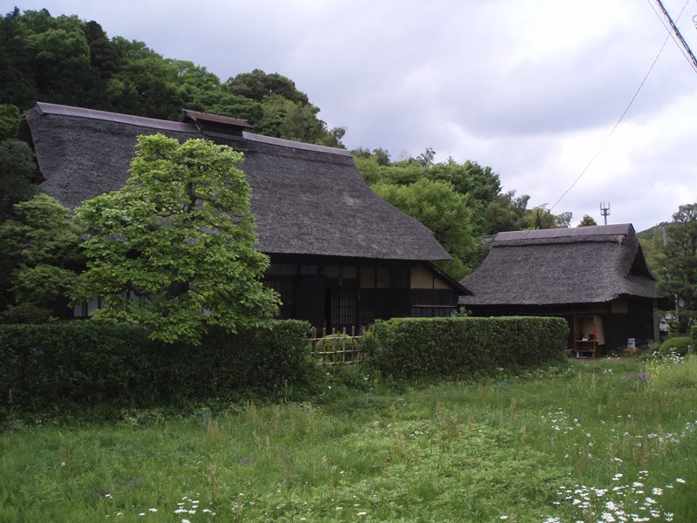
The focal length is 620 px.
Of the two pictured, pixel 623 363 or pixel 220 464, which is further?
pixel 623 363

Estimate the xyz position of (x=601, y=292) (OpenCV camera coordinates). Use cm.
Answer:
(972, 119, 2388)

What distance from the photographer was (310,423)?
29.3 ft

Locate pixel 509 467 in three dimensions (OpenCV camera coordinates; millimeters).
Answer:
(1709, 2191, 6613)

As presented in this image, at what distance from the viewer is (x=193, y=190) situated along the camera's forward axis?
11.4m

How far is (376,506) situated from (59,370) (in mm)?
5733

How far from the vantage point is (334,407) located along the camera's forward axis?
10.7 m

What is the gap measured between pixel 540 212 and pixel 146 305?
44.3 metres

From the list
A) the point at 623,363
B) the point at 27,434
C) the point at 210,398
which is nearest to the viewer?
the point at 27,434

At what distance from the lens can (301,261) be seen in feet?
59.8

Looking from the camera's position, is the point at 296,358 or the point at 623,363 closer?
the point at 296,358

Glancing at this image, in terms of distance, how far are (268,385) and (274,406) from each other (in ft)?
4.19

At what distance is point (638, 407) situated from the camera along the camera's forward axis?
32.9 ft

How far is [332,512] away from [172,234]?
633cm

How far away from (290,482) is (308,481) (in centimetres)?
20

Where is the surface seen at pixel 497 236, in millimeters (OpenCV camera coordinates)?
(7301, -1213, 30391)

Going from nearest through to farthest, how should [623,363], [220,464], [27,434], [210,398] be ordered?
[220,464], [27,434], [210,398], [623,363]

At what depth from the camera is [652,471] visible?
6363 millimetres

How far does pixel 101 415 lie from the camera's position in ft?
30.6

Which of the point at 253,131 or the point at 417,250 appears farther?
the point at 253,131

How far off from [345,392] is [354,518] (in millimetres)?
6688

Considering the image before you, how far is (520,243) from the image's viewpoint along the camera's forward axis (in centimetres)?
2895

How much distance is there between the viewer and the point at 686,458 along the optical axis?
670 cm
